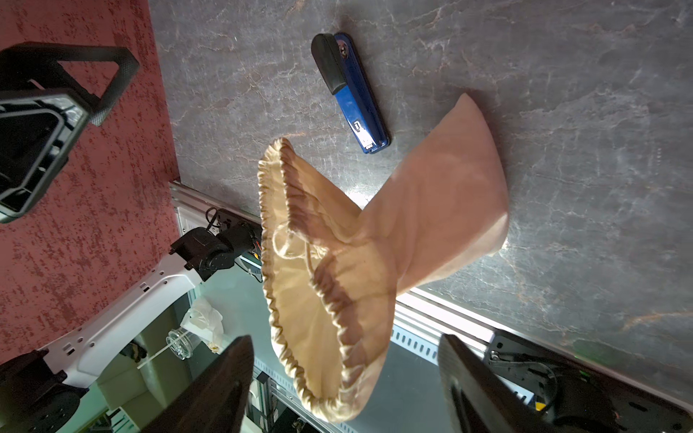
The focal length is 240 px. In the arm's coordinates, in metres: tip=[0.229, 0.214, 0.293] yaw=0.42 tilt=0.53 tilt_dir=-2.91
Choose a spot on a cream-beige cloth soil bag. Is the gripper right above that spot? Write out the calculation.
Cream-beige cloth soil bag: pixel (345, 257)
Where the gripper would land: (354, 332)
Gap right in the picture ≈ -0.020 m
Gap up in the picture ≈ 0.014 m
Picture right, in the arm's axes = (cos(yaw), sin(yaw)) = (cos(0.42), sin(0.42)) = (0.913, 0.408)
Picture up, in the arm's axes = (-sin(yaw), cos(yaw)) = (-0.408, 0.913)
Move = gap right × picture right + gap up × picture up = -0.020 × (0.913, 0.408) + 0.014 × (-0.408, 0.913) = (-0.024, 0.005) m
New position = tip + move = (0.229, 0.214) + (-0.024, 0.005) = (0.205, 0.219) m
Length of the move = √((-0.024)² + 0.005²) = 0.025 m
Lined up (within 0.02 m)? 0.025 ≥ 0.02, so no
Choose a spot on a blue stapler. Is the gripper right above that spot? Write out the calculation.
Blue stapler: pixel (333, 50)
Where the gripper would land: (354, 332)
Gap right in the picture ≈ -0.145 m
Gap up in the picture ≈ 0.145 m
Picture right, in the arm's axes = (cos(yaw), sin(yaw)) = (cos(0.42), sin(0.42)) = (0.913, 0.408)
Picture up, in the arm's axes = (-sin(yaw), cos(yaw)) = (-0.408, 0.913)
Move = gap right × picture right + gap up × picture up = -0.145 × (0.913, 0.408) + 0.145 × (-0.408, 0.913) = (-0.192, 0.073) m
New position = tip + move = (0.229, 0.214) + (-0.192, 0.073) = (0.037, 0.287) m
Length of the move = √((-0.192)² + 0.073²) = 0.205 m
Lined up (within 0.02 m)? 0.205 ≥ 0.02, so no
